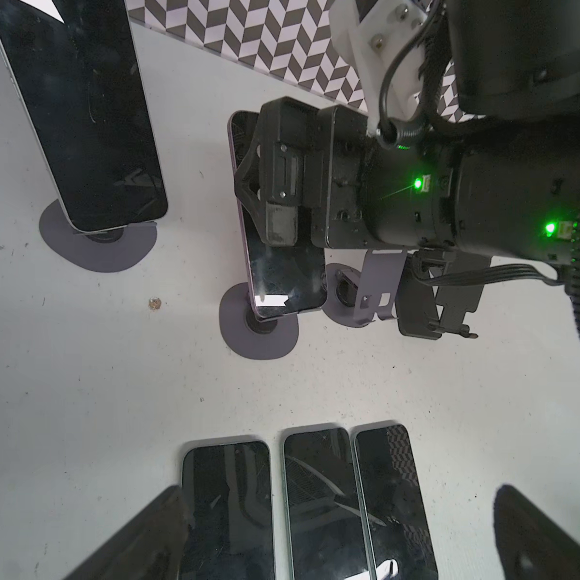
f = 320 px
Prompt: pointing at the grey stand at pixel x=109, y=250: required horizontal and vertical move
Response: Go 19.9 centimeters to the left and 0.4 centimeters up.

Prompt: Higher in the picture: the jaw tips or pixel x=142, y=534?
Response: In the picture, the jaw tips appear higher than pixel x=142, y=534.

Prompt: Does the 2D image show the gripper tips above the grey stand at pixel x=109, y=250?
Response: No.

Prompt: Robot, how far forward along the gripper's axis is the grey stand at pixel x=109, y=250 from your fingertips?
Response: The grey stand at pixel x=109, y=250: 23.0 centimeters.

